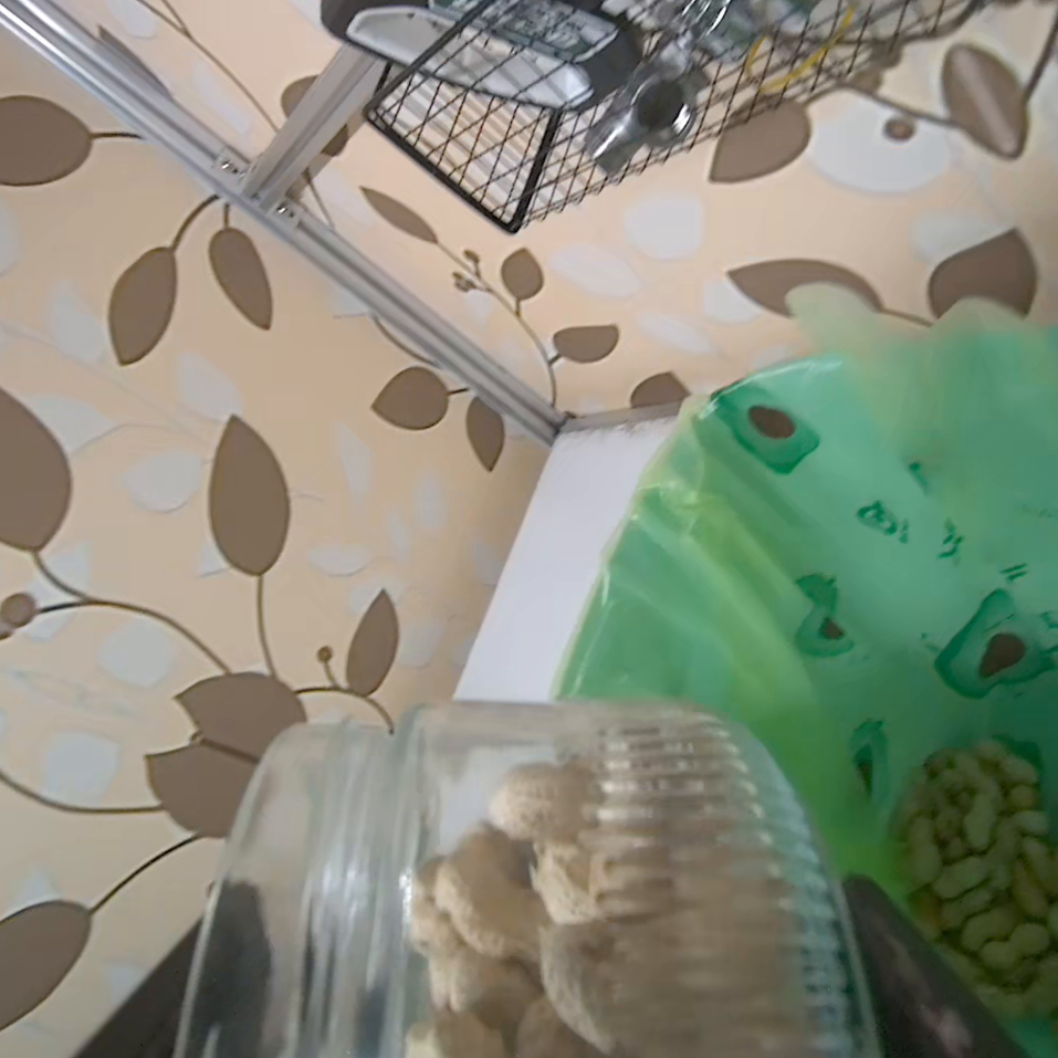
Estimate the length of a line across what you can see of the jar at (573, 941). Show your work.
True span: about 6.8 cm
Endpoints: (198, 941), (852, 941)
Span in the image = 852 - 198 = 654 px
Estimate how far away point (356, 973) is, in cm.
7.2
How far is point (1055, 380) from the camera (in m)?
0.22
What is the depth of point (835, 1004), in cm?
7.3
